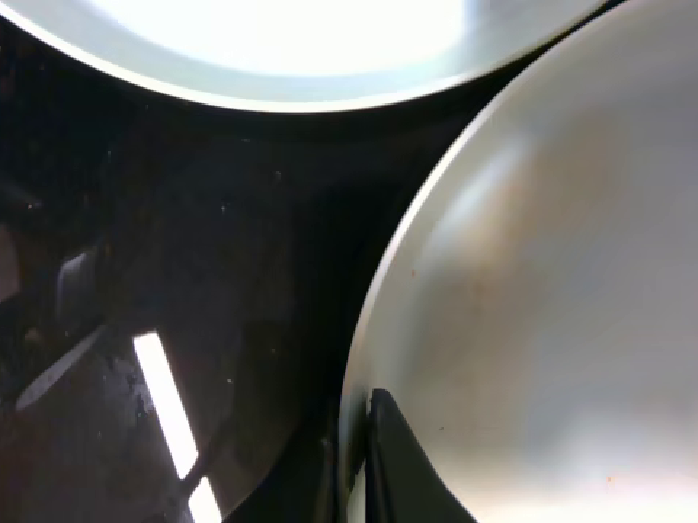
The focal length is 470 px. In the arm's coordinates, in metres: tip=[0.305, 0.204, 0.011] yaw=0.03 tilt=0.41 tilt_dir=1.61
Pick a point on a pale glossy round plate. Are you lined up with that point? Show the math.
Pale glossy round plate: pixel (612, 262)
Where the gripper would land: (346, 401)
Offset right in the picture ≈ 0.064 m
Offset up in the picture ≈ 0.034 m
Picture right, in the arm's axes = (cos(yaw), sin(yaw)) = (cos(0.03), sin(0.03)) = (1.000, 0.030)
Picture up, in the arm's axes = (-sin(yaw), cos(yaw)) = (-0.030, 1.000)
Move = offset right * picture right + offset up * picture up = 0.064 * (1.000, 0.030) + 0.034 * (-0.030, 1.000) = (0.063, 0.036) m
Goal = tip + move = (0.305, 0.204) + (0.063, 0.036) = (0.368, 0.240) m
Distance to move = sqrt(0.063^2 + 0.036^2) = 0.073 m
Lined up (within 0.02 m)? 0.073 >= 0.02, so no
